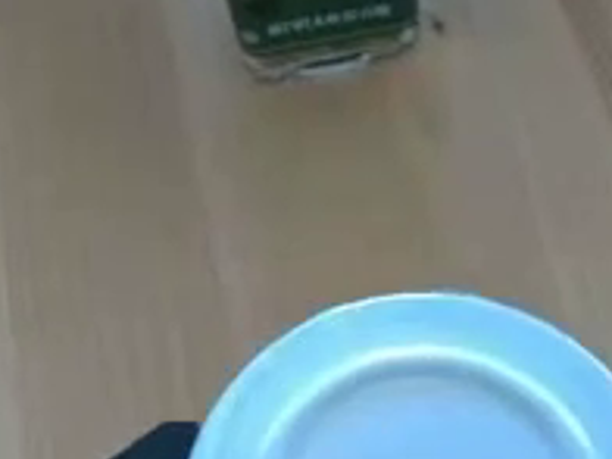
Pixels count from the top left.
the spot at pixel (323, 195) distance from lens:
230 millimeters
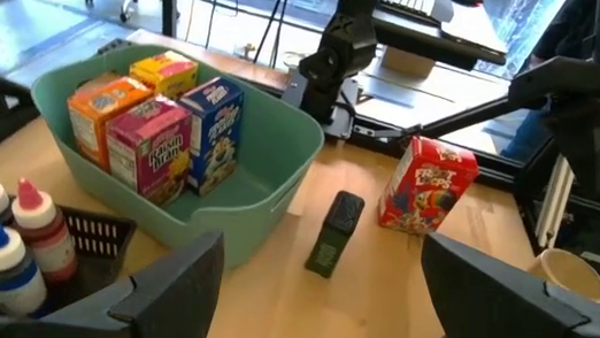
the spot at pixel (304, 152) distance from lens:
426 millimeters
